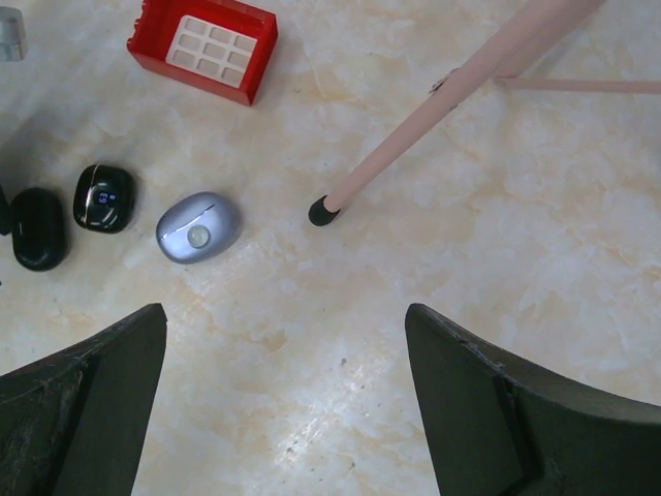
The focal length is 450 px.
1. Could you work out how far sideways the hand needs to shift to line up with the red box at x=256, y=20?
left: 0.027 m
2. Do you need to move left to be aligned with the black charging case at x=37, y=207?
yes
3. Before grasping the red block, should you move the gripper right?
no
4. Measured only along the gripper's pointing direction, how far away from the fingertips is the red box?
0.278 m
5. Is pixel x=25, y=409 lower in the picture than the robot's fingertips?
yes
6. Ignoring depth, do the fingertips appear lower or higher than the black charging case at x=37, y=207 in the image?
lower
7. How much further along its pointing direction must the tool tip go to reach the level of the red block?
0.278 m
